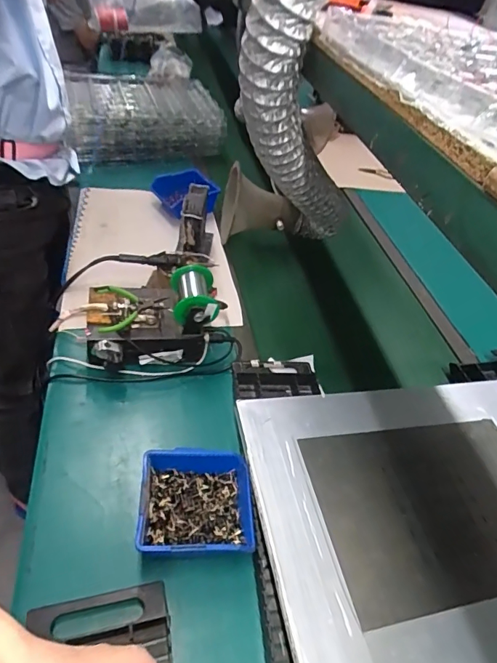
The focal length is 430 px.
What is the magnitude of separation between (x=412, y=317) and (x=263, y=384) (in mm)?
358

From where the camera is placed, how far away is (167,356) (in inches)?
27.56

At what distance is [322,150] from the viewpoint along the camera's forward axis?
4.910ft

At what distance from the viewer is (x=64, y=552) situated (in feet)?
1.636

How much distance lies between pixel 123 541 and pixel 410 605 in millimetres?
328

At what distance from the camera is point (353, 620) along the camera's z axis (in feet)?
1.474

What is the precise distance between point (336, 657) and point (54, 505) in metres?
0.358

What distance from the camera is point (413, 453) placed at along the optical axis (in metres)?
0.605

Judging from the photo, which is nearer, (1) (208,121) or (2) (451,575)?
(2) (451,575)

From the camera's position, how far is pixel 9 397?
932 mm

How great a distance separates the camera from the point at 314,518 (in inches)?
20.69

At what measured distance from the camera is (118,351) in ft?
2.144

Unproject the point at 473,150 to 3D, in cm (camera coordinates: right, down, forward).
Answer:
(14.4, -11.6, 27.9)

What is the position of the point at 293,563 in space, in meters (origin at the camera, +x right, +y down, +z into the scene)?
(0.050, 0.257, 0.482)

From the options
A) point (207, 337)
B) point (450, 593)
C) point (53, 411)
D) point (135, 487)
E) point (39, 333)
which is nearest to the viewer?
point (450, 593)

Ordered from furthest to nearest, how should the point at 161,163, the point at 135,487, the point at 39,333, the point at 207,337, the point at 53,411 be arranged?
1. the point at 161,163
2. the point at 39,333
3. the point at 207,337
4. the point at 53,411
5. the point at 135,487

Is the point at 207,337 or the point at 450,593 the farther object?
the point at 207,337

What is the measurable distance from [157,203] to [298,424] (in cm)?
71.7

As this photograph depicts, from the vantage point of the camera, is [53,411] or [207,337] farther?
[207,337]

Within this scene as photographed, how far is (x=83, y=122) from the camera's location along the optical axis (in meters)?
1.110

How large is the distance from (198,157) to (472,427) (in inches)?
40.61

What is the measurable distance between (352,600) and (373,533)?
8.5cm

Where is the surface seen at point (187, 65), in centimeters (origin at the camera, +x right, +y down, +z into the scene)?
(-25.4, -111.7, 182.2)
